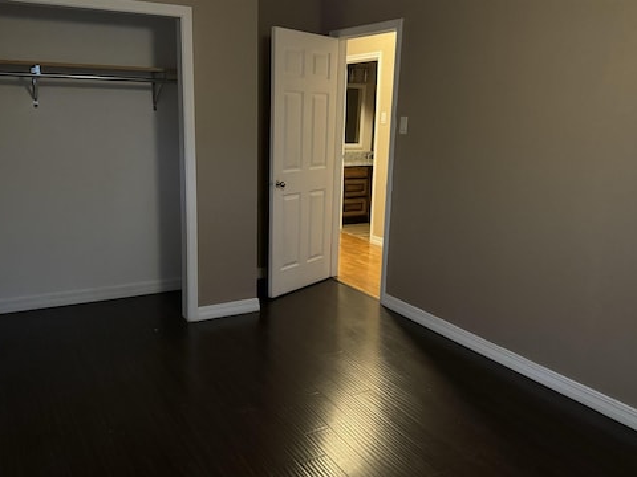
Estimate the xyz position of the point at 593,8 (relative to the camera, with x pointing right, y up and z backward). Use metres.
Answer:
(1.31, 1.10, -2.76)

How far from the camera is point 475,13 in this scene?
3.42 m

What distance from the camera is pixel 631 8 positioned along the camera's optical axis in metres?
2.62

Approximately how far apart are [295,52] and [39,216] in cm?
218

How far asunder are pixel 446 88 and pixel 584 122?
1.03 metres

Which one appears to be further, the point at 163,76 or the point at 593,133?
the point at 163,76

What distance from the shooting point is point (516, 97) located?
3212 mm

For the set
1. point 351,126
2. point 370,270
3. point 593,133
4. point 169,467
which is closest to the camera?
point 169,467

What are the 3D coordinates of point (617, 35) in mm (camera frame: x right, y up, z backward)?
(1384, 943, -2682)

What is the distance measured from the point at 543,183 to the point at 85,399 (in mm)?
2641

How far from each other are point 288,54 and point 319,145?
2.50 feet

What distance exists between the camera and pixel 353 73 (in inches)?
300

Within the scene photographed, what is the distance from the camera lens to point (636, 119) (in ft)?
8.66

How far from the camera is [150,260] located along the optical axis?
4462mm

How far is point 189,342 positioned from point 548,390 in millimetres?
2122

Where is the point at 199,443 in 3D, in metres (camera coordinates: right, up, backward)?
(-0.53, -0.91, -2.53)

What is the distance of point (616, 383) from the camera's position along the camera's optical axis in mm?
2856

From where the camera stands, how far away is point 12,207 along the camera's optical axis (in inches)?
153

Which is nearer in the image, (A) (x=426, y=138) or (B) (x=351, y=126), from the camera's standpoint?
(A) (x=426, y=138)

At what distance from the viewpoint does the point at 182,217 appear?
12.7 feet

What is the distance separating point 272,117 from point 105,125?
47.4 inches

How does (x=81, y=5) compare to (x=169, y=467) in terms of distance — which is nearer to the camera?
(x=169, y=467)

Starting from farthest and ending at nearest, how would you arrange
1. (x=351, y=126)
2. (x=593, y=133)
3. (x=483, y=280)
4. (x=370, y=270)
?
(x=351, y=126), (x=370, y=270), (x=483, y=280), (x=593, y=133)
